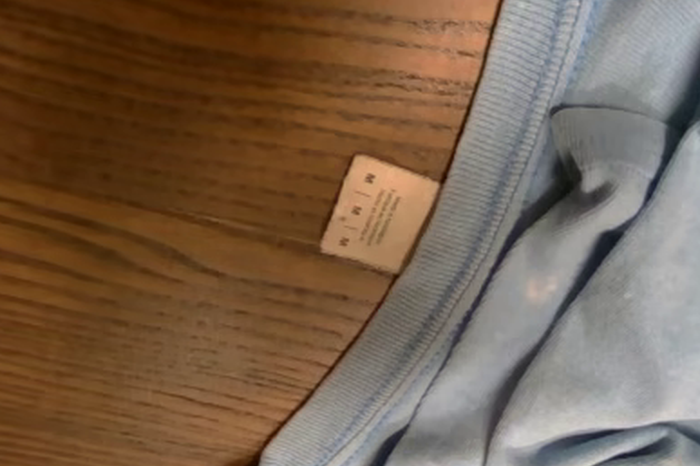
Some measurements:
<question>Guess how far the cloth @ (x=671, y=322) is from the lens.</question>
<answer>~6.5 in</answer>
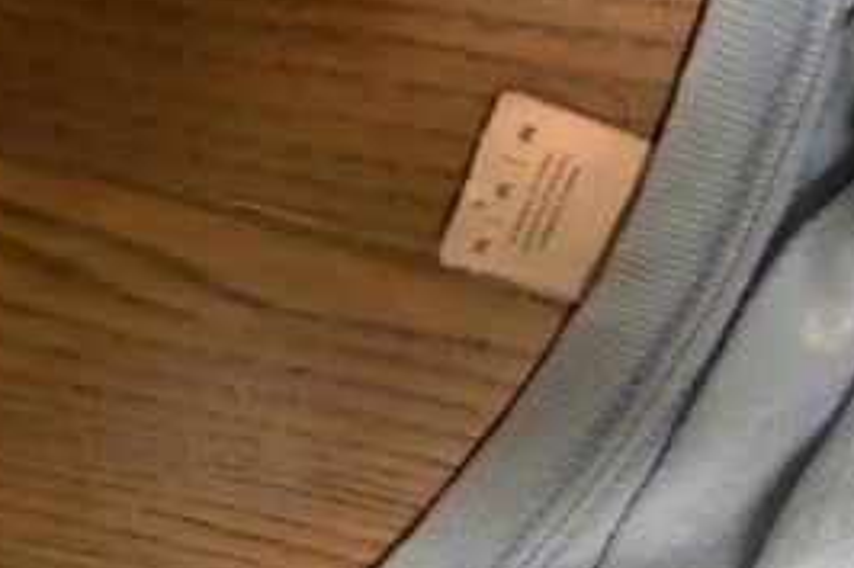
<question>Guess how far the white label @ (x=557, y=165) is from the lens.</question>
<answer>~5.8 in</answer>
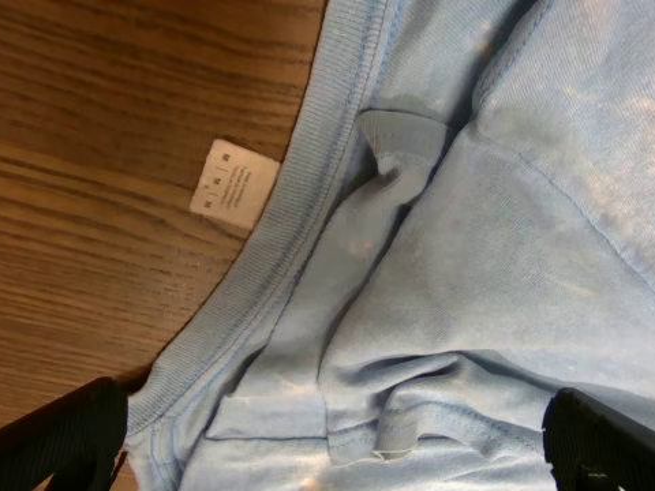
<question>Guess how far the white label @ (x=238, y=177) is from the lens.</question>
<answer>~5.8 in</answer>
